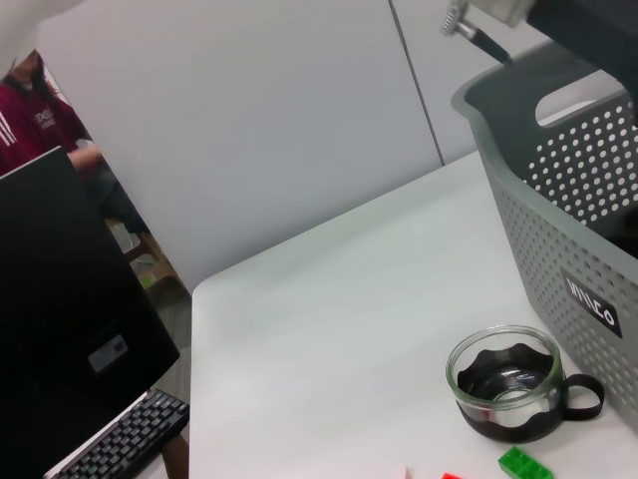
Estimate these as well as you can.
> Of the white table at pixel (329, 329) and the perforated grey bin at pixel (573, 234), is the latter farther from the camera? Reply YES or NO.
NO
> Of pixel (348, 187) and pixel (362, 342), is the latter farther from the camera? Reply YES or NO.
NO
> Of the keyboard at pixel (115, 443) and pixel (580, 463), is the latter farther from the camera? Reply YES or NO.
NO
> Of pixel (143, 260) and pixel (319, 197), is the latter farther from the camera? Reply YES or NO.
NO
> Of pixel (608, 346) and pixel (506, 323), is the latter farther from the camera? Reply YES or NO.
YES
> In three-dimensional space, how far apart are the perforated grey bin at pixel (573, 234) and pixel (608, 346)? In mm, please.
Taking depth into account, the perforated grey bin at pixel (573, 234) and pixel (608, 346) are 82 mm apart.
